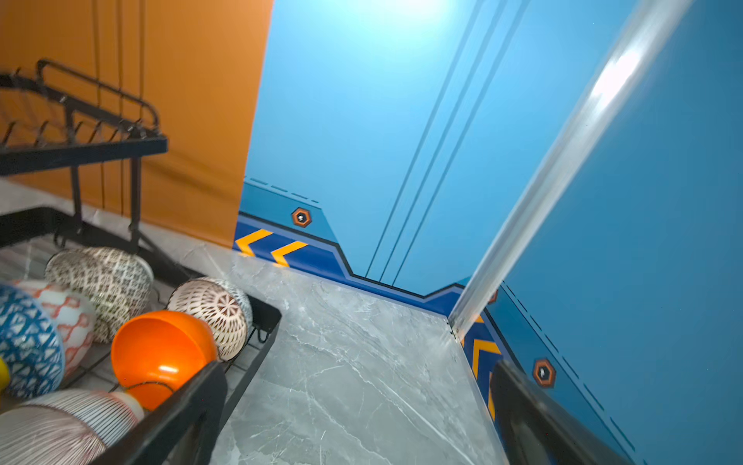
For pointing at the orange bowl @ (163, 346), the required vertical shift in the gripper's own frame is down.
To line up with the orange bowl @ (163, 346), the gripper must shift left.
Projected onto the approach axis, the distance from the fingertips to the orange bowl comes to 15 centimetres.
